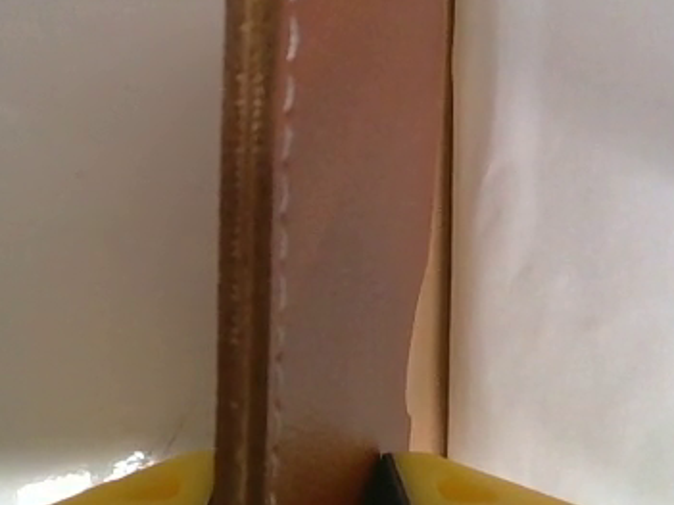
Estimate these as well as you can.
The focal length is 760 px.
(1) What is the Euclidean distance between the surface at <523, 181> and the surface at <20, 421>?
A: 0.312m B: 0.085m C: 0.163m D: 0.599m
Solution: B
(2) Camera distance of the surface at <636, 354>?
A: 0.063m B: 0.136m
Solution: B
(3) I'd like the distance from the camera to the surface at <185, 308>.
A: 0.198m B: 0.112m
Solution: B
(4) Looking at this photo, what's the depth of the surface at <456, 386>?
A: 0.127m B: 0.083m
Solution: A
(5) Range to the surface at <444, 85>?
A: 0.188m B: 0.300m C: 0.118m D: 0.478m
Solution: C
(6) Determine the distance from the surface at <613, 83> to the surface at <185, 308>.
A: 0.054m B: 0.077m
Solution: B
